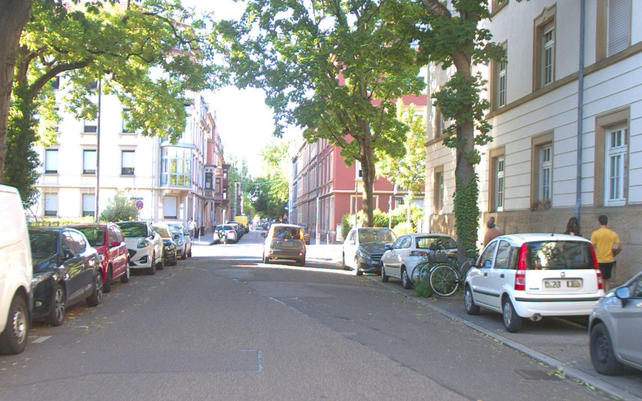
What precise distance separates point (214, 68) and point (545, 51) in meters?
14.3

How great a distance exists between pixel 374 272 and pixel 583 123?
33.1 ft

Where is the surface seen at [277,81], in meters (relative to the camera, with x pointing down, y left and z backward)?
(-4.50, 1.70, -29.43)

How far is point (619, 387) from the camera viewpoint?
7.69 meters

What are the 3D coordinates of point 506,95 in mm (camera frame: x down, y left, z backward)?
(-3104, -5783, -23211)

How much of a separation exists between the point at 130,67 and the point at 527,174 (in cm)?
1829

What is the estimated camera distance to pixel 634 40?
15.5 m

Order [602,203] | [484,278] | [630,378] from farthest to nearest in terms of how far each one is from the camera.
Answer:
[602,203] > [484,278] > [630,378]

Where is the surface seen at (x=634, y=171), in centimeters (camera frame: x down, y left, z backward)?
(-56, -644, -1532)

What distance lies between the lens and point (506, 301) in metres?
12.3

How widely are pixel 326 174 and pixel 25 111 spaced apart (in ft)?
123

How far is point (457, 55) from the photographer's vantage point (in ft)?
54.3

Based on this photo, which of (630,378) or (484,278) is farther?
(484,278)

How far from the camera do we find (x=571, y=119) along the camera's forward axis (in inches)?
727

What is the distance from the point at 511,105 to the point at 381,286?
7036mm

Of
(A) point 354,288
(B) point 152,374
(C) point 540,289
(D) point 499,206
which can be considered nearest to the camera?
(B) point 152,374

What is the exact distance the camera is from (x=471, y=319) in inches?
517

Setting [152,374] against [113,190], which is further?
[113,190]

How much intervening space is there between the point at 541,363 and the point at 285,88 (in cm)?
2555

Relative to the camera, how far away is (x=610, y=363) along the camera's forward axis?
8408 millimetres

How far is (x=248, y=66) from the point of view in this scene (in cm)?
3129

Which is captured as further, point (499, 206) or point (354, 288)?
point (499, 206)

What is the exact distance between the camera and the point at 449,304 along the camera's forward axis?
51.3 feet
